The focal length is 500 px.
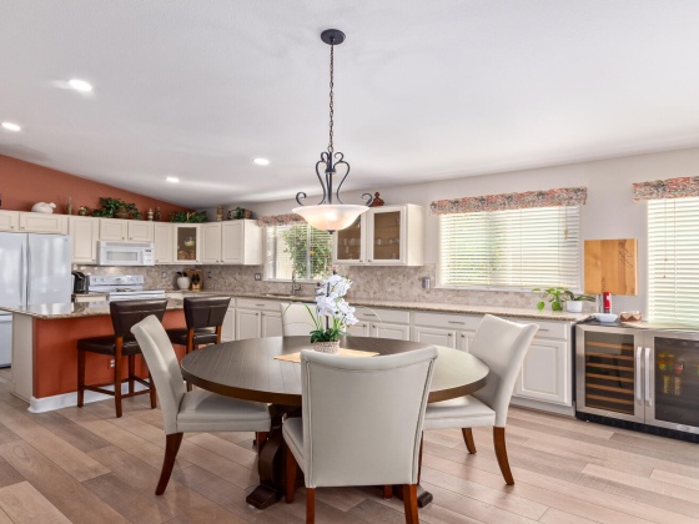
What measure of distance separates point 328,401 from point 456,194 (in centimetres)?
376

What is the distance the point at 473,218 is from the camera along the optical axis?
17.0ft

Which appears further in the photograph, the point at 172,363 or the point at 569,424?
the point at 569,424

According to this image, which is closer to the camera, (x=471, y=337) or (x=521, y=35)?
(x=521, y=35)

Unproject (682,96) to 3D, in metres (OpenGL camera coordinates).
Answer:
(1.94, 0.98, -3.21)

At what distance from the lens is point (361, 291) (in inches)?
233

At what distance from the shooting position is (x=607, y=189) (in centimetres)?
445

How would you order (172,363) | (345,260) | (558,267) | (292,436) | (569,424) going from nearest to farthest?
(292,436), (172,363), (569,424), (558,267), (345,260)

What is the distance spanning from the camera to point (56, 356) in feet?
12.4

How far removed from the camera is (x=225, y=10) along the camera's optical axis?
98.4 inches

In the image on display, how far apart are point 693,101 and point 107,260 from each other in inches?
238

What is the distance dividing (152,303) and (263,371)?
1.84 metres

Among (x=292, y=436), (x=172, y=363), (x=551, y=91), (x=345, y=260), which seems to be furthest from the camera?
(x=345, y=260)

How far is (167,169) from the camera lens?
5.54 m

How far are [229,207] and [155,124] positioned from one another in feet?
10.4

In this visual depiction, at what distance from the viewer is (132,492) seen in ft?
8.04

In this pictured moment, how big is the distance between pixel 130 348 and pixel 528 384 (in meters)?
3.19

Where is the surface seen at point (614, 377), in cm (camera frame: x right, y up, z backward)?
(193, -85, -396)

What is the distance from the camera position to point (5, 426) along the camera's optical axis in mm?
3273

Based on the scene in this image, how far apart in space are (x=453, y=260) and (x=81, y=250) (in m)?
4.50

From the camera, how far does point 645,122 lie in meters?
3.61

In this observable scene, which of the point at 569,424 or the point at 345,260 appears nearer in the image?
the point at 569,424

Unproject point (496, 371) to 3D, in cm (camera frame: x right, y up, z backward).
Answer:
(80, -61, -291)
